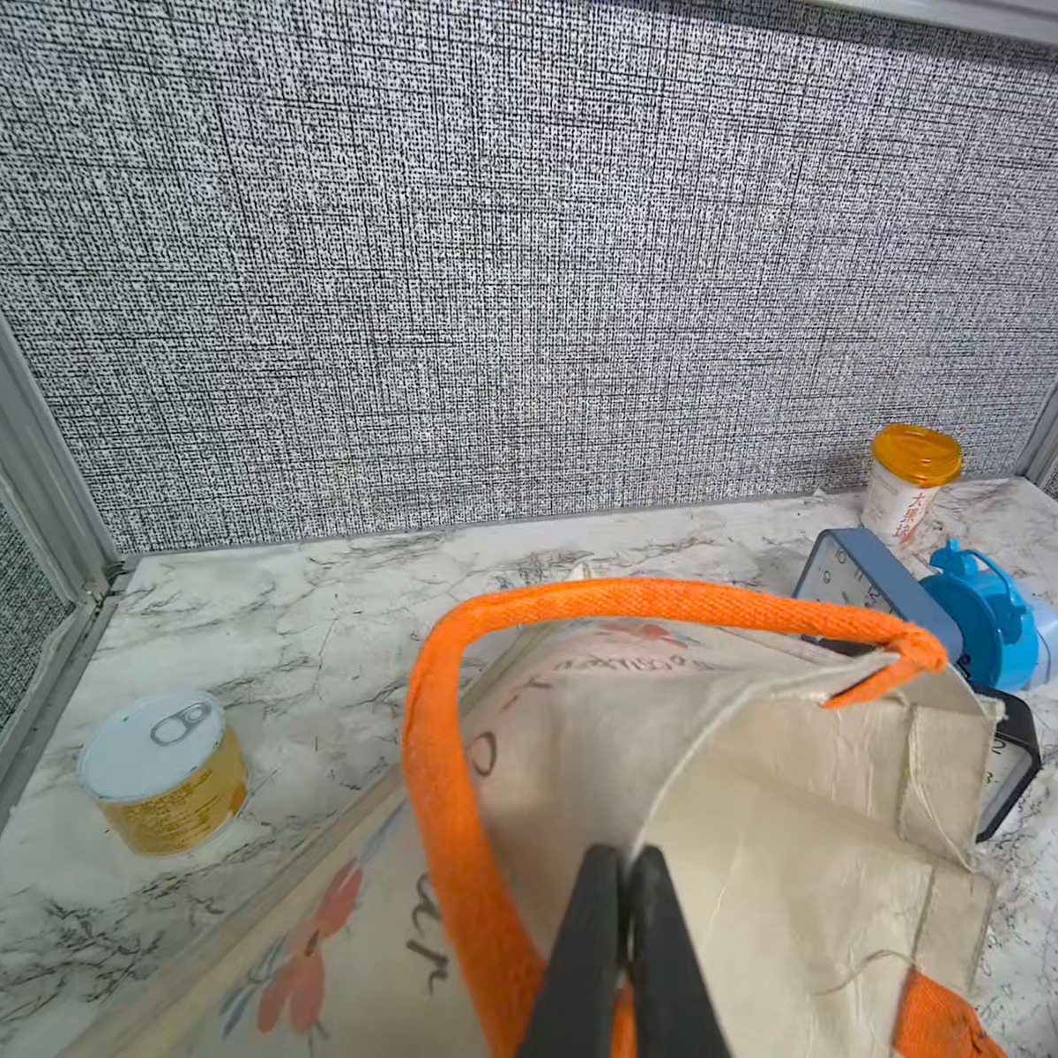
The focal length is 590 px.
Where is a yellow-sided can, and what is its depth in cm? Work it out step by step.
Location: (161, 769)
Edge pixels: (125, 708), (213, 832)
Span in pixels = √((213 - 125)² + (832 - 708)²) = 152 px
Physical span ≈ 9.1 cm
Distance = focal length · physical span / span in pixels = 590 · 9.1 / 152 = 35.3 cm
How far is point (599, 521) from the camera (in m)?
0.665
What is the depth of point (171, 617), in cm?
50.4
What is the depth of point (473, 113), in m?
0.476
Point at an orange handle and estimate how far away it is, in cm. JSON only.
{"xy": [502, 964], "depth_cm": 8.9}
